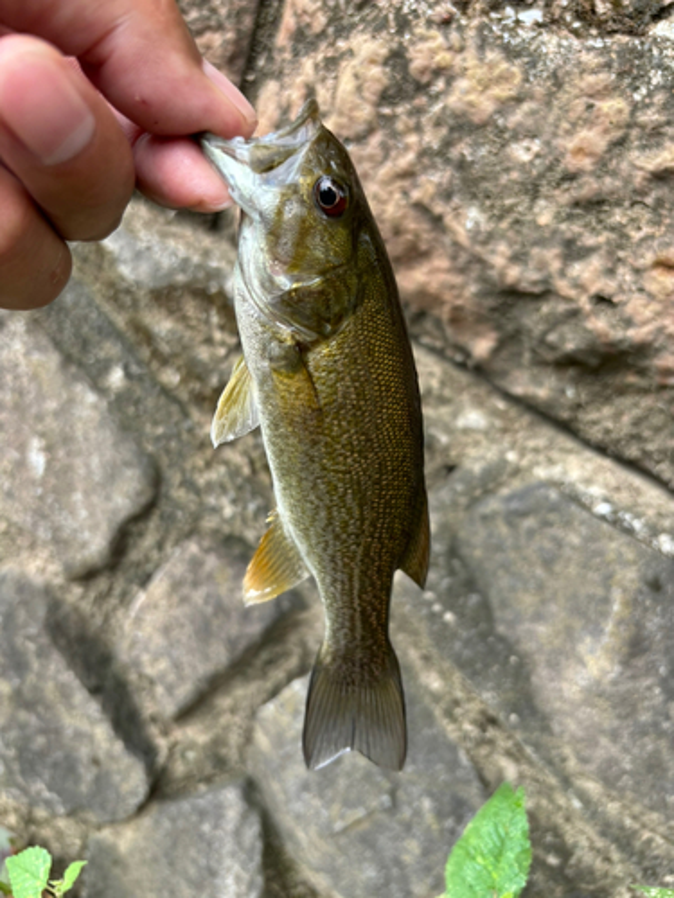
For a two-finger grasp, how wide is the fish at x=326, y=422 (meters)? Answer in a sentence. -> The fish at x=326, y=422 is approximately 0.045 meters in width.
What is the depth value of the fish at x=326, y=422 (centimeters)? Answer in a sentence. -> Relative to the camera, the fish at x=326, y=422 sits at a depth of 24.1 centimeters.
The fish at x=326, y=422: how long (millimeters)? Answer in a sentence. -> The real-world length of the fish at x=326, y=422 comes to approximately 145 millimeters.
